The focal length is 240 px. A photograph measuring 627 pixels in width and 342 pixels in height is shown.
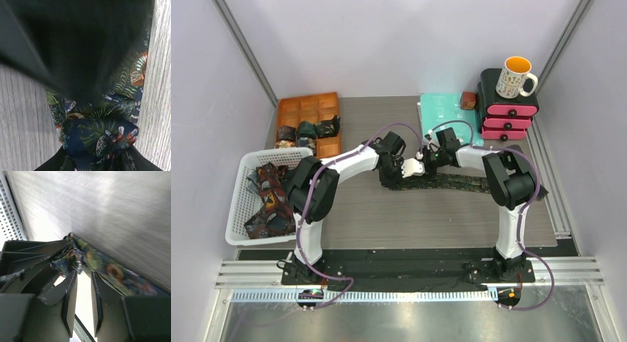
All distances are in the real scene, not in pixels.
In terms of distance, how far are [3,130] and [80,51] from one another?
107 millimetres

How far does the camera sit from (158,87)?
0.458 feet

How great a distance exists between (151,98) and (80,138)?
0.185 ft

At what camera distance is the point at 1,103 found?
154mm

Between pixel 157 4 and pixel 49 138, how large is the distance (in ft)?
0.343

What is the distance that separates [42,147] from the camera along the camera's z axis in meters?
0.164

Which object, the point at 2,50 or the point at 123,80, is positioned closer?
the point at 2,50

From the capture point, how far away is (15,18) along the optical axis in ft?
0.232

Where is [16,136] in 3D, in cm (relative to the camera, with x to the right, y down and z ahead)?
(-4.7, 3.4, 16.2)

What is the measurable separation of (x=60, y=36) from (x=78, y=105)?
0.046 metres

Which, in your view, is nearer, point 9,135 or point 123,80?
point 123,80

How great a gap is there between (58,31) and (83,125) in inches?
2.00

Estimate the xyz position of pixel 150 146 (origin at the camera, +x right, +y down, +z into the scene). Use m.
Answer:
(0.044, 0.041, 0.155)

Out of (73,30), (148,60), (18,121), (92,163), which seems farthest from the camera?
(18,121)

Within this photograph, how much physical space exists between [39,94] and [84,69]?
7.1 centimetres

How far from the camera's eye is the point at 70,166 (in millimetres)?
103

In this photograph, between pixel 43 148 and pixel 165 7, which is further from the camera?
pixel 43 148

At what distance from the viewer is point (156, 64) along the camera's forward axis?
0.135m

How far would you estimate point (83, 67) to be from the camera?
0.084m

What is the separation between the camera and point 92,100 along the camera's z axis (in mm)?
99

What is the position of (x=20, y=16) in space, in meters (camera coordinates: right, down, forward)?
(-0.018, -0.019, 0.070)

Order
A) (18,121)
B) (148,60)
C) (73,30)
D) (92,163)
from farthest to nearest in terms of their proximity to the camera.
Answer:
1. (18,121)
2. (148,60)
3. (92,163)
4. (73,30)

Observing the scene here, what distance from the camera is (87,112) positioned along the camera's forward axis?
114 mm
